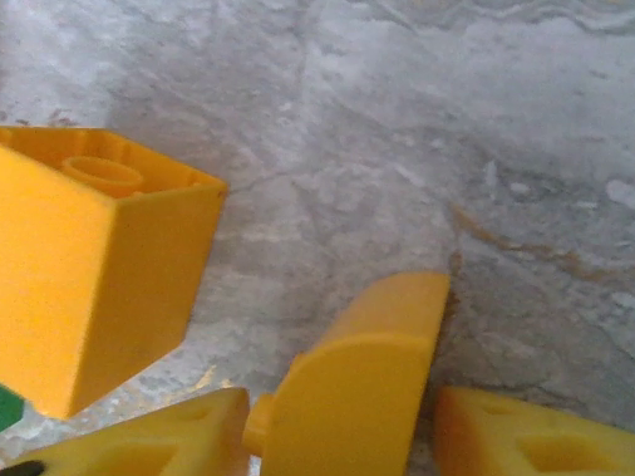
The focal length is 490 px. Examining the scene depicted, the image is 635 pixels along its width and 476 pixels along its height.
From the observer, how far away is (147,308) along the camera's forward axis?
0.089 m

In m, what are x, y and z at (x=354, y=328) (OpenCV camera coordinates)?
(0.005, 0.013, 0.069)

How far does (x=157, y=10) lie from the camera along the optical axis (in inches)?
3.77

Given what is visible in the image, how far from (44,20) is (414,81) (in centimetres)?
8.0

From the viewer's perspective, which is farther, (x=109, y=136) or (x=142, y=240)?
(x=109, y=136)

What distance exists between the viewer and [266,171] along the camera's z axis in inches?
3.72

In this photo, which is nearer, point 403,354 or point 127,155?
point 403,354

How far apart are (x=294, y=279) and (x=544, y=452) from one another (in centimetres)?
5.2

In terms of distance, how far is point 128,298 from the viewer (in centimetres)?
8.2

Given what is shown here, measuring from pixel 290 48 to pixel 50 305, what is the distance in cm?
5.8

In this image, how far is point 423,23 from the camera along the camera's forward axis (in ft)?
0.263

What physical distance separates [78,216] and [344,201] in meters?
0.044

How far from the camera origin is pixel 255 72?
0.092 m

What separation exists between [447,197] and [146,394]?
8.1 cm

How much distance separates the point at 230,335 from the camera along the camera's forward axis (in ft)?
0.342

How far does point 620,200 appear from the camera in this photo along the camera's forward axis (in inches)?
2.97

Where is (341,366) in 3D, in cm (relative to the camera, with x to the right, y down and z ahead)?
(0.3, 1.7, 6.5)

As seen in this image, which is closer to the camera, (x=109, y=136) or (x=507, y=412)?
(x=507, y=412)

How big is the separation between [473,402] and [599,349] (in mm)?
23

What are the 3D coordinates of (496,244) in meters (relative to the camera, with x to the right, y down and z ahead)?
(0.031, 0.001, 0.083)

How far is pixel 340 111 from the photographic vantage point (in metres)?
0.088
